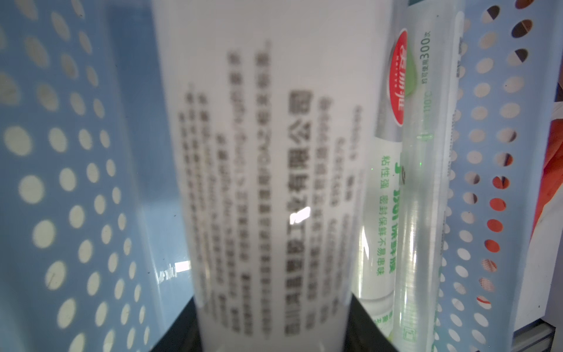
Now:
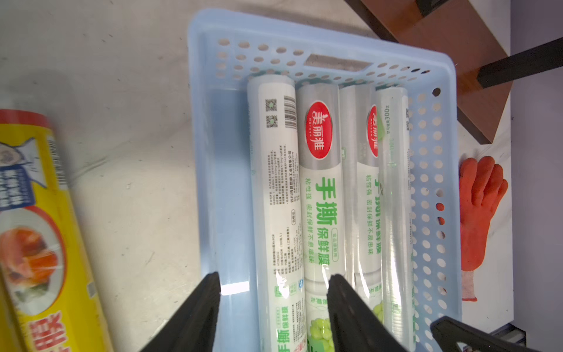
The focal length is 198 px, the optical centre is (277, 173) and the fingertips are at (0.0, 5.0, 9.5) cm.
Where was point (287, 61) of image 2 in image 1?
out of view
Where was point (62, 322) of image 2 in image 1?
out of view
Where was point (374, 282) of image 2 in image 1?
[384, 310]
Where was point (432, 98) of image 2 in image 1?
[511, 14]
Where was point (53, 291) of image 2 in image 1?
out of view
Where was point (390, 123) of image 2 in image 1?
[429, 65]
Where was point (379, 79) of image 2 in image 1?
out of view
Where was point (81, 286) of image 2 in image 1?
out of view
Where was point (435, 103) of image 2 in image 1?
[516, 24]
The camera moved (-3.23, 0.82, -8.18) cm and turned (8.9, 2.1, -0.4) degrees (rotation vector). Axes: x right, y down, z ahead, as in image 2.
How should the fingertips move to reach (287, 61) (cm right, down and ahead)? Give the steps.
Same point in image 1: out of view, so can't triangulate
Estimated depth ≈ 16.7 cm
Right of the camera ≈ 0.8 cm
Down from the camera ≈ -8.9 cm
From the fingertips = (right, down, depth) − fingertips = (0.8, -8.9, 16.7) − (0.0, 5.0, 9.5) = (0.8, -13.9, 7.2) cm
Would closing now pinch that exact spot? no
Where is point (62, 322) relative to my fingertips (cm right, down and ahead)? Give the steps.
Same point in image 1: out of view, so can't triangulate
Estimated depth ≈ 14.3 cm
Right of the camera ≈ -15.7 cm
Down from the camera ≈ 10.2 cm
From the fingertips = (right, down, depth) − fingertips = (-15.7, 10.2, 14.3) − (0.0, 5.0, 9.5) = (-15.7, 5.2, 4.8) cm
Would closing now pinch that exact spot? no
